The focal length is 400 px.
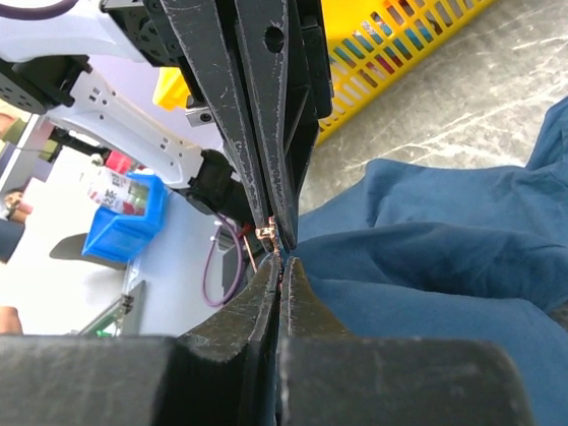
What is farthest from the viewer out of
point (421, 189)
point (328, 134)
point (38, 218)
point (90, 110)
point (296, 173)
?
point (38, 218)

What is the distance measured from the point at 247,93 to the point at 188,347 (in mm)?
132

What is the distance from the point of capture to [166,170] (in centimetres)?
56.8

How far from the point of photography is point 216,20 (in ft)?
0.472

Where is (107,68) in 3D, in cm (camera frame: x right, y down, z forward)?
(-33.8, -27.6, 77.3)

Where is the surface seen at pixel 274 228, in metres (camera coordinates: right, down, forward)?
(-0.004, 0.006, 0.161)

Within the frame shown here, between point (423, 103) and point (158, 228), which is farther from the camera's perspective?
point (158, 228)

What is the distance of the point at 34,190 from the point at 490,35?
2.860 m

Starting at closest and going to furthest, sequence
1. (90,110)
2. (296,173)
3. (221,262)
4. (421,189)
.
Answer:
(296,173), (421,189), (90,110), (221,262)

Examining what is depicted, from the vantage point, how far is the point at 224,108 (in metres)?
0.154

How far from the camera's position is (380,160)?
0.473 metres

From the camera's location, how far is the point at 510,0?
46.4 centimetres

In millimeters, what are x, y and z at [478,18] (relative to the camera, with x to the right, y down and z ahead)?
(244, -244, 492)

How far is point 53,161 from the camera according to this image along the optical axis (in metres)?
2.811

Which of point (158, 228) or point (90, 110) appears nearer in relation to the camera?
point (90, 110)

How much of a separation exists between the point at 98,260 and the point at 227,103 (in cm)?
247.8

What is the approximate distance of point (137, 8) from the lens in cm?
27.5

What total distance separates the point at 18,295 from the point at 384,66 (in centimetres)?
247.1

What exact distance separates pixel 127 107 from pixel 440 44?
414mm

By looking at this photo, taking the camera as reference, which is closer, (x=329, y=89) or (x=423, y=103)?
(x=329, y=89)

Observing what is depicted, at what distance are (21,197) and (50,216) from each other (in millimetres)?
234

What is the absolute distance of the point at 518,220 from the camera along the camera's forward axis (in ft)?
1.048

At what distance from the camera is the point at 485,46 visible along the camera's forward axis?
463mm
